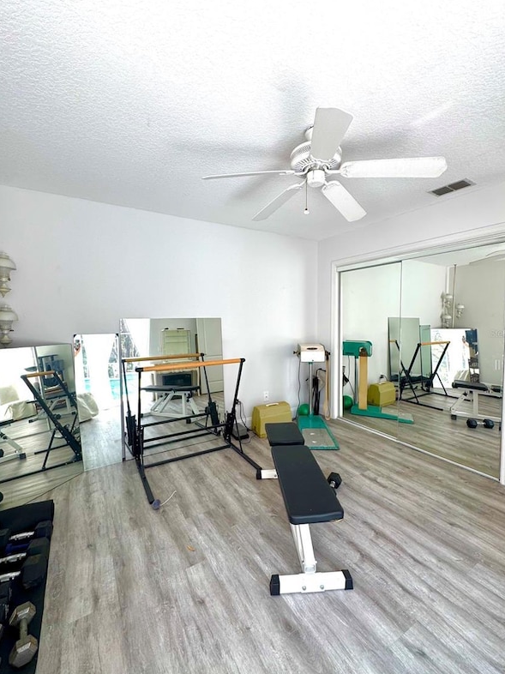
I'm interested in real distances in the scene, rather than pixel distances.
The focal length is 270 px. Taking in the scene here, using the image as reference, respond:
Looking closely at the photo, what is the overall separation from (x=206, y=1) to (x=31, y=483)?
3.29 m

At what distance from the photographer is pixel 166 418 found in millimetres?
3271

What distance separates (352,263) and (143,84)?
3058 millimetres

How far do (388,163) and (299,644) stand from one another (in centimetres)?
236

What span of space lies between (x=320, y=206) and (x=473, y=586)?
310 cm

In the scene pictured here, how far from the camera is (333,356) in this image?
404 centimetres

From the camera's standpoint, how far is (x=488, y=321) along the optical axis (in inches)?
102

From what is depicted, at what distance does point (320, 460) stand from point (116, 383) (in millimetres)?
2348

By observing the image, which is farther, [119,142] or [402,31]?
[119,142]

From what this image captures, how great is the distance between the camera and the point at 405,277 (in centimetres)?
333

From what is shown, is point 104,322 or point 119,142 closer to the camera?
point 119,142

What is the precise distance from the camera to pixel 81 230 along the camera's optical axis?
273 cm

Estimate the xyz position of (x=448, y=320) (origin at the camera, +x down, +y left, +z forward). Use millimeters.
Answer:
(-191, -2208, 2985)

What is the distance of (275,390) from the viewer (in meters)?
4.04

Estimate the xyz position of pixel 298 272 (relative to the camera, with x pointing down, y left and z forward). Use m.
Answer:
(-1.00, -0.72, 4.12)

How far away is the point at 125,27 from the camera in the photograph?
1.08m

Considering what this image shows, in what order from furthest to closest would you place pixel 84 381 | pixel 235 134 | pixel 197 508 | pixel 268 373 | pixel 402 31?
pixel 268 373 > pixel 84 381 > pixel 197 508 > pixel 235 134 > pixel 402 31

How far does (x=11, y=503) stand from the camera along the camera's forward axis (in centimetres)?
223

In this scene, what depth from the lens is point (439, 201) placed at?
2.70 meters

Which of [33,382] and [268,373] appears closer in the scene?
[33,382]

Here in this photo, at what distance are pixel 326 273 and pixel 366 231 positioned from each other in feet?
2.75

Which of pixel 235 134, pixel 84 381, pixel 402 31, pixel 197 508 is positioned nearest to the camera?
pixel 402 31

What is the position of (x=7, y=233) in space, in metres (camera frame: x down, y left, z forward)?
(-0.92, 2.17, 2.45)
